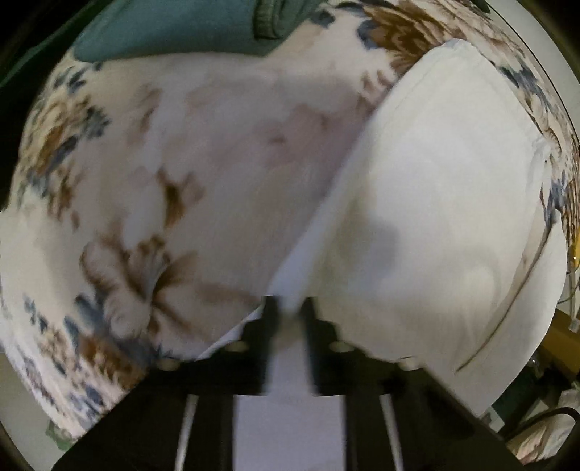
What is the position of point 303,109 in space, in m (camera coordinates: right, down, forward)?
(0.009, -0.076, 0.108)

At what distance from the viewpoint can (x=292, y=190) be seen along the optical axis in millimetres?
116

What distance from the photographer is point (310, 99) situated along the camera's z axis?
0.107 metres

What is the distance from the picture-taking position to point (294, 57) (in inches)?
4.01

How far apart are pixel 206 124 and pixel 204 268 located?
83 mm

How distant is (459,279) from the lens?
0.128 m

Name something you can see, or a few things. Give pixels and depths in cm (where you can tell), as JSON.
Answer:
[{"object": "teal garment", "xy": [181, 25]}, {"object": "pants", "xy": [435, 225], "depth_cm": 12.3}]

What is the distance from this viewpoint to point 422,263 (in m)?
0.125

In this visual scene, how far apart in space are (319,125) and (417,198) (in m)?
0.073

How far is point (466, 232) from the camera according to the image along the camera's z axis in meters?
0.123

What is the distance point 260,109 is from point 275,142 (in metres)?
0.022

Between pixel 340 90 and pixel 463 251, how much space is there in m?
0.135

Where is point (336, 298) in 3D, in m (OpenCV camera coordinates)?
(0.028, 0.030, 0.126)

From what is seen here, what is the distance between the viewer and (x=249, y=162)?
0.372ft

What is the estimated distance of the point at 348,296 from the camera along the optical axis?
0.127m
